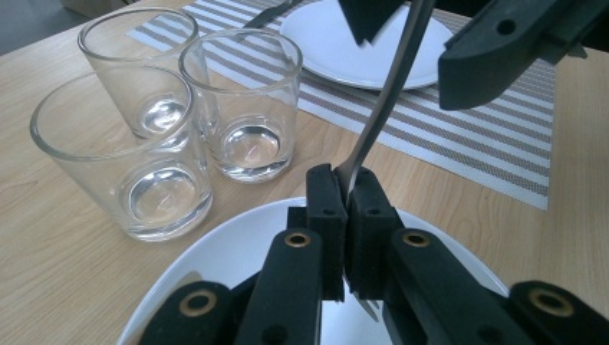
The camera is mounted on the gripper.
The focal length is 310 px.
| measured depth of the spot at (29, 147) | 24 cm |
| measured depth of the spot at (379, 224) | 8 cm |
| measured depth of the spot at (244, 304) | 6 cm |
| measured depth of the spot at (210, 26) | 38 cm |
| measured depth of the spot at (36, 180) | 22 cm |
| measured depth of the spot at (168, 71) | 17 cm |
